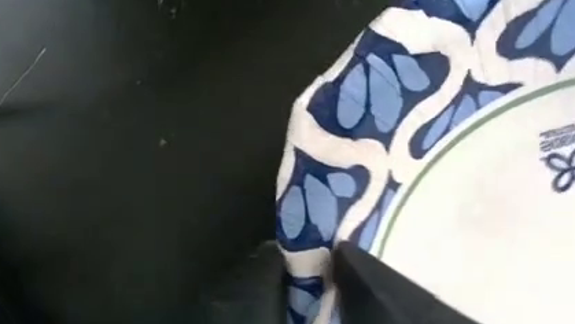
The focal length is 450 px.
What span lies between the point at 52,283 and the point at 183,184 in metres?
0.06

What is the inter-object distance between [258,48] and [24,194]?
98mm

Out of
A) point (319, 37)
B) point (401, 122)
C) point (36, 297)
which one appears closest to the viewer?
point (401, 122)

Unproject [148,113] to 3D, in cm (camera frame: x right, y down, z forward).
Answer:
(-4.5, -1.6, 14.2)

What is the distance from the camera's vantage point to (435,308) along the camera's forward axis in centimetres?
7.1

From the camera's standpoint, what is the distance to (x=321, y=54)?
5.15 inches

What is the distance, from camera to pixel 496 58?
0.10 metres

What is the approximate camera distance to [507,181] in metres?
0.11

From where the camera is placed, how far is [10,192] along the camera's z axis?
0.504 feet

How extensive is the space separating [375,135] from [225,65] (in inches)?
2.26

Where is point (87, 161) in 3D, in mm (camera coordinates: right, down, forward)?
(-67, 0, 147)

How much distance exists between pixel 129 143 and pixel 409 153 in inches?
3.49

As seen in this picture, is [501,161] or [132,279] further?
[132,279]

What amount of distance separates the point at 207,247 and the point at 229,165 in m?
0.03

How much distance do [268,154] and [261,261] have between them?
0.05m

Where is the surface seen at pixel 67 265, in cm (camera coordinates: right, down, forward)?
(-7.7, 3.6, 15.1)

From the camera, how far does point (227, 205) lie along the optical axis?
0.14m

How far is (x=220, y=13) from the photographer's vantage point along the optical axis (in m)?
0.14

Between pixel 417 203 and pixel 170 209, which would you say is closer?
pixel 417 203

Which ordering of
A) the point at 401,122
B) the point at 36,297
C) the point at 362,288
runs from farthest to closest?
1. the point at 36,297
2. the point at 401,122
3. the point at 362,288

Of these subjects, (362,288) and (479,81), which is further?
(479,81)

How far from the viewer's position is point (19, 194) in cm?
15.3

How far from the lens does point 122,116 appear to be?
143mm
